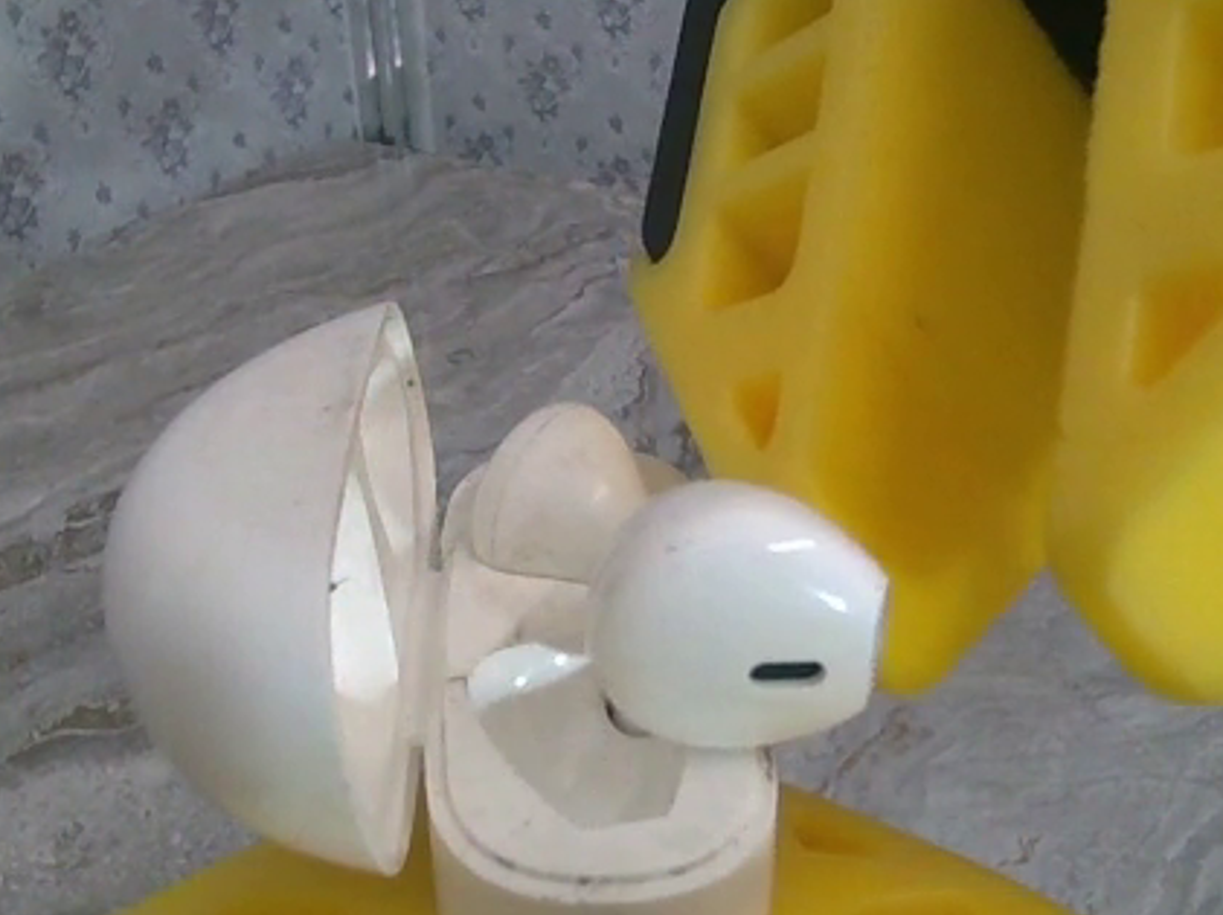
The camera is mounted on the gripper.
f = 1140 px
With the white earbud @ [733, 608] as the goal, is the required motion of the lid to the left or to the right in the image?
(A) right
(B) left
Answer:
(A) right
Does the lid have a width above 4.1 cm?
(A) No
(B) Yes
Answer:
(A) No
